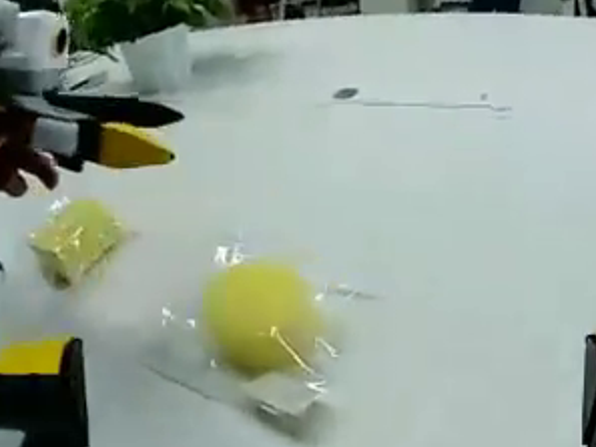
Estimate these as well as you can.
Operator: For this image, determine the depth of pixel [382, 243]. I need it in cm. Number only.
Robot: 35.5
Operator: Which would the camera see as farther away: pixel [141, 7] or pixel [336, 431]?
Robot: pixel [141, 7]
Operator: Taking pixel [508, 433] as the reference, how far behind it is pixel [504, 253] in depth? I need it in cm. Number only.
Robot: 10.9
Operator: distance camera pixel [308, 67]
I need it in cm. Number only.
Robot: 77.4
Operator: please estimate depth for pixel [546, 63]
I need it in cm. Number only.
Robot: 60.0
